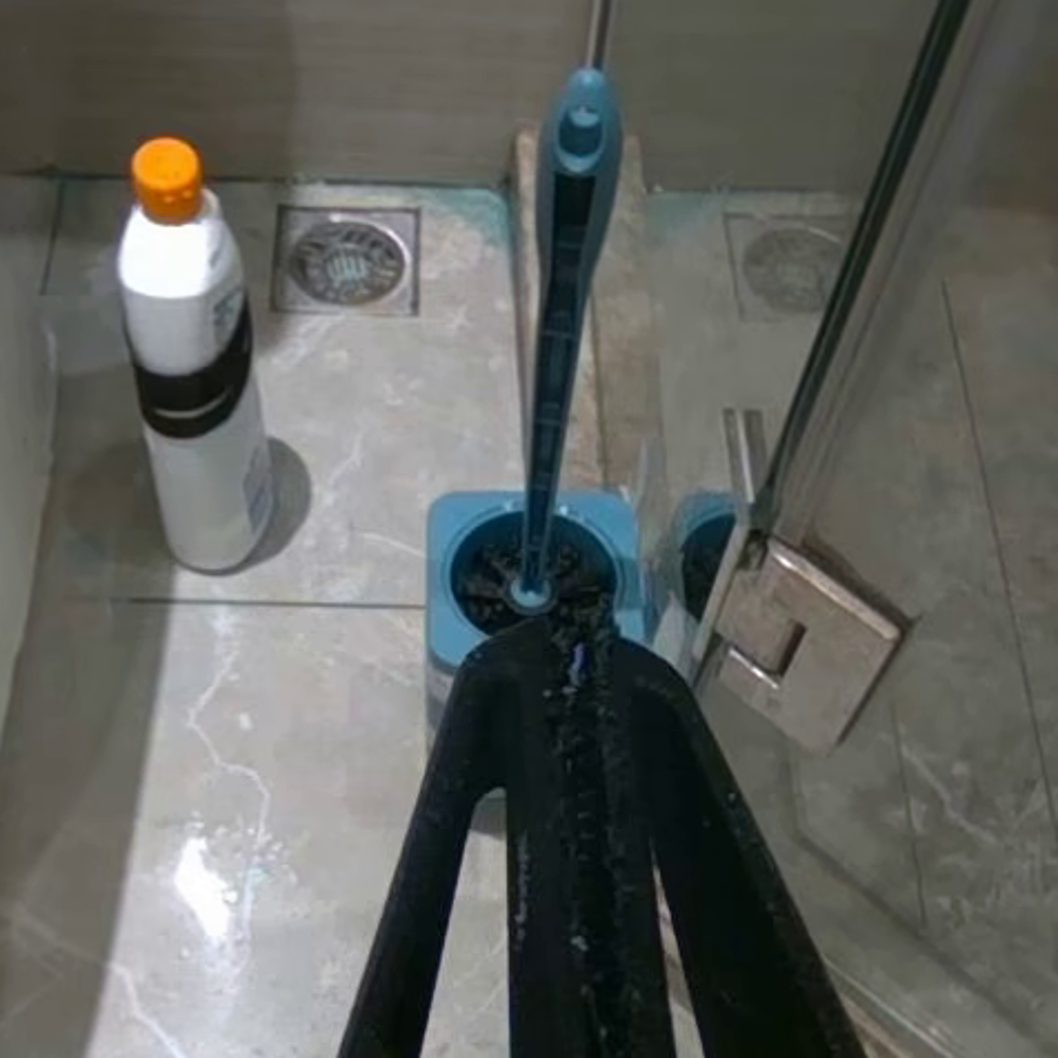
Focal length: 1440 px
**Given a maximum jaw aperture of 7 cm, is the white bottle near x=185, y=298 too wide to be grasped between the jaws?
[A] Yes [B] No**
[B]

**Select right or left: which way should the white bottle near x=185, y=298 move to be centred horizontally in this photo?
[A] right [B] left**
[A]

**Which side of the image should the orange cap near x=165, y=165 move toward to become horizontally centred?
[A] right [B] left**
[A]

